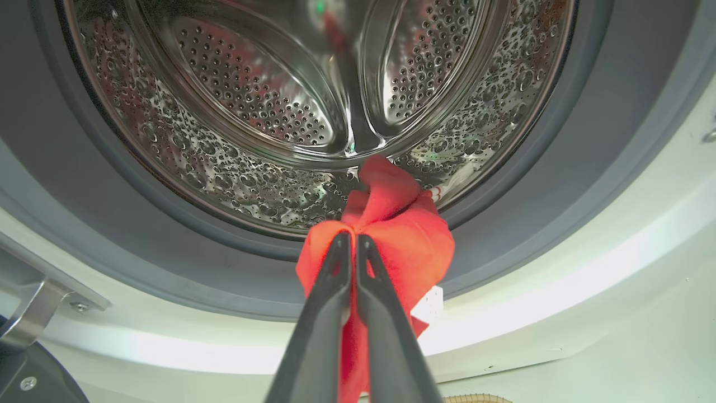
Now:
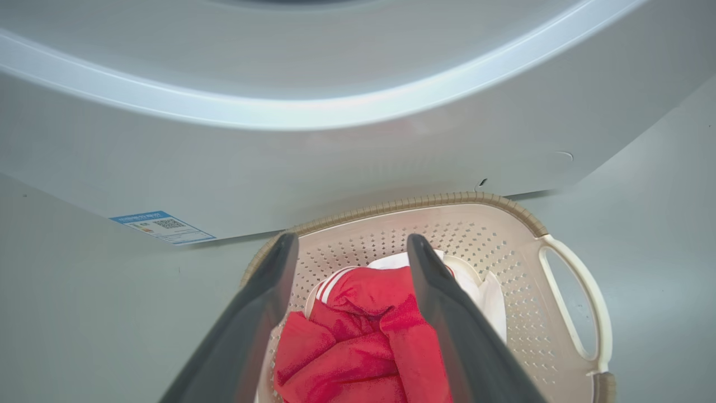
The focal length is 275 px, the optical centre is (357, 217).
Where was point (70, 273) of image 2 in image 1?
out of view
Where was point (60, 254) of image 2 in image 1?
out of view
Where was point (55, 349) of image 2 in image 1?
out of view
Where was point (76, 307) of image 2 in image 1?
out of view
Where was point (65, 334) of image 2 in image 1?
out of view
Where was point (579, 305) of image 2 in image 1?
out of view
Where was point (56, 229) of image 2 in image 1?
out of view
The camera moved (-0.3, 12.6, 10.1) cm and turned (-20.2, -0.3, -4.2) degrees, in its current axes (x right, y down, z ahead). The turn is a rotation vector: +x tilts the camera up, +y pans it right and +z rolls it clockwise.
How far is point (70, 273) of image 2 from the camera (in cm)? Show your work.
In image 1: out of view, so can't triangulate
Depth by eye ≈ 31.3 cm
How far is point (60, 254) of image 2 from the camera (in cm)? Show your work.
In image 1: out of view, so can't triangulate
Depth by eye ≈ 31.8 cm
